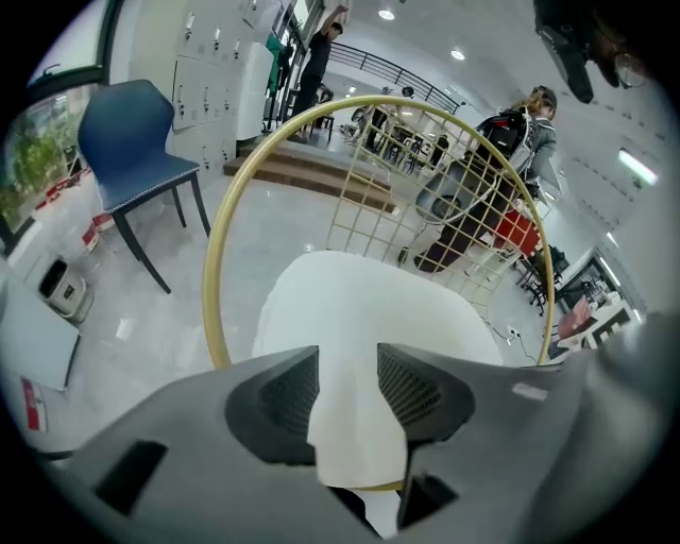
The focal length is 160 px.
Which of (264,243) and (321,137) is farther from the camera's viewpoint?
(321,137)

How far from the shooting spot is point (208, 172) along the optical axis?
0.969 metres

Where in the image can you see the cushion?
(361, 309)

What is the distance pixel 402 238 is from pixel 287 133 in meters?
1.398

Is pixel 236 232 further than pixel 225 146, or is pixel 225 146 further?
pixel 225 146

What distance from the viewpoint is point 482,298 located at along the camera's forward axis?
123.6 cm

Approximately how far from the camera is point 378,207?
5.396 ft

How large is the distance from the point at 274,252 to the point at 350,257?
70.7 centimetres

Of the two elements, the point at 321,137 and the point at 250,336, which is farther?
the point at 321,137

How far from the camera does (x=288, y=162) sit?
4.835 feet

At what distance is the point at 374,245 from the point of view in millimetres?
1163

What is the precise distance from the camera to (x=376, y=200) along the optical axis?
62.34 inches

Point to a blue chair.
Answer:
[132, 138]

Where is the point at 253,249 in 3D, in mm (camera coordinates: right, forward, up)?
(-487, 789, 109)

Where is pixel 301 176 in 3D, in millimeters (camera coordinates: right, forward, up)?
(-410, 1371, 876)

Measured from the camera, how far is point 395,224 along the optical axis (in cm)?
152.8

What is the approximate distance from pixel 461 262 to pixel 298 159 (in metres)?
2.076

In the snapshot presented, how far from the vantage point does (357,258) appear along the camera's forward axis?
0.244m

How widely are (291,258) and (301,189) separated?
35.21 inches
